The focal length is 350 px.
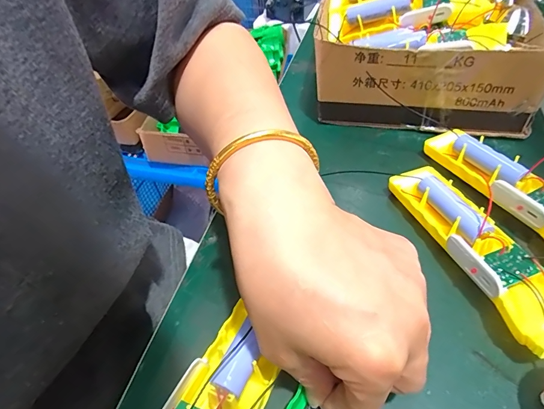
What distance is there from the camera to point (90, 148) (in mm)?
214

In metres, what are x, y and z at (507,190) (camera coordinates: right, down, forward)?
(0.179, -0.010, 0.251)

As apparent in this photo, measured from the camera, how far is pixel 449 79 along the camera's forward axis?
1.020 ft

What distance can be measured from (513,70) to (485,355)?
0.239m

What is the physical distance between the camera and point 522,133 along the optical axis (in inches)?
13.05

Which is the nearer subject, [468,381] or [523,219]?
[468,381]

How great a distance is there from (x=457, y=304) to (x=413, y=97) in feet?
0.660

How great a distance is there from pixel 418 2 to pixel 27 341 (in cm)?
41.4

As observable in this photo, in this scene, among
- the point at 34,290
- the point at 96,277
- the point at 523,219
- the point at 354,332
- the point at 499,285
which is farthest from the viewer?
the point at 523,219

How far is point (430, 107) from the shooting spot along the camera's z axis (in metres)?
0.334

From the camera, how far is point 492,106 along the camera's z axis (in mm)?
320

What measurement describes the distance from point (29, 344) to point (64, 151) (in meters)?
0.098

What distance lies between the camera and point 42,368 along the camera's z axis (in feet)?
0.620

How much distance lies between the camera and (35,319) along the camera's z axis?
0.590 ft

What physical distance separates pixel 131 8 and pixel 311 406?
246 millimetres

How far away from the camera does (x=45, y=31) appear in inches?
7.11

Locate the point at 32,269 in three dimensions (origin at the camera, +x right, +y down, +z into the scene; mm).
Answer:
(-112, 31, 175)

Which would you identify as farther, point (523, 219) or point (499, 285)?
point (523, 219)

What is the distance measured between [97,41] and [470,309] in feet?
0.943

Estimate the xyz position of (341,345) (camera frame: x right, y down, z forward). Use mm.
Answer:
(27, 53, 127)

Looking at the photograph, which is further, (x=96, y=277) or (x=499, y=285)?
(x=96, y=277)

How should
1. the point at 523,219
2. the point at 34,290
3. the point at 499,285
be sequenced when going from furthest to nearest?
the point at 523,219, the point at 499,285, the point at 34,290

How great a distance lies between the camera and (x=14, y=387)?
0.178 metres
